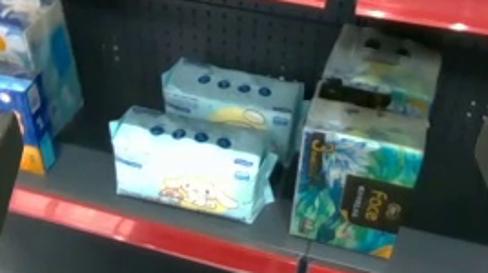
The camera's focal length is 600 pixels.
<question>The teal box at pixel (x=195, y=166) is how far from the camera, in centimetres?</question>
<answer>Somewhere near 76.4 cm.</answer>
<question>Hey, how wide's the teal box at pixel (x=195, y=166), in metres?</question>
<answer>It's about 0.117 m across.</answer>
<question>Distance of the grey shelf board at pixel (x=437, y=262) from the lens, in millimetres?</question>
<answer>About 760 mm from the camera.</answer>
